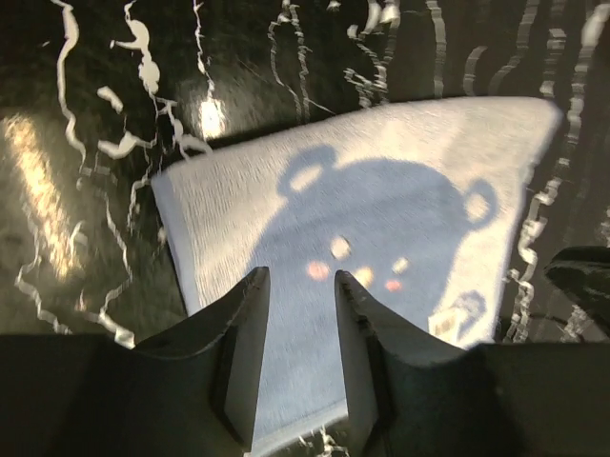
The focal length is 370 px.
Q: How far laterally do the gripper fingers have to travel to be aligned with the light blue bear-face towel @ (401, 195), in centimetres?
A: Should be 6.4 centimetres right.
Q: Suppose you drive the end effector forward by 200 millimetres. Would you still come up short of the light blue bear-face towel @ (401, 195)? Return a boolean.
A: false
